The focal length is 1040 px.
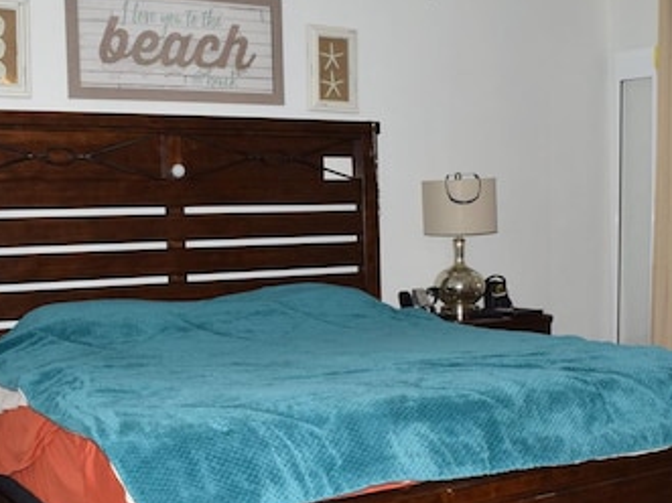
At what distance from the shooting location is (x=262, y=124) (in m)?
4.50

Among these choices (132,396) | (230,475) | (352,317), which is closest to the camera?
(230,475)

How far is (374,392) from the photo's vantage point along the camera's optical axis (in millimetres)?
2480

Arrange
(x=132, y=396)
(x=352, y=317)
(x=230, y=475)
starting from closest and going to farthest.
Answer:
(x=230, y=475) < (x=132, y=396) < (x=352, y=317)

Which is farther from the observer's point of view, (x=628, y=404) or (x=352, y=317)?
(x=352, y=317)

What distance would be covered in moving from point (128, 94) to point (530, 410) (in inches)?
95.1

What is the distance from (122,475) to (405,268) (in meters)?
3.05

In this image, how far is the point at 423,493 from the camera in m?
2.31

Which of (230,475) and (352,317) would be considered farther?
(352,317)

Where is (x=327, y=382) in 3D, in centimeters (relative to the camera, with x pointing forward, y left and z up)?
(267, 2, -34)

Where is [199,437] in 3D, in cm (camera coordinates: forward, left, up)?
(212, 28, -38)

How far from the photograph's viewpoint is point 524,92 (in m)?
5.37

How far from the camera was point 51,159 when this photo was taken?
408cm

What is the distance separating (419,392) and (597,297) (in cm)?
341

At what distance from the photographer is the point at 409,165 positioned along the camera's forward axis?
4976mm

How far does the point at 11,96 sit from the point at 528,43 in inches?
104

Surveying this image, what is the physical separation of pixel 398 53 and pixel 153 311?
189 cm

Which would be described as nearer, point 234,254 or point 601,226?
point 234,254

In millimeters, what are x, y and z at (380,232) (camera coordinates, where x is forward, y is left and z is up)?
(4880, -210, 89)

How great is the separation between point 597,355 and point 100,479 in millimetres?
1526

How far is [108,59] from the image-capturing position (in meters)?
4.22

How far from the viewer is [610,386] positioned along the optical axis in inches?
107

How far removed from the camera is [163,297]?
4290 millimetres
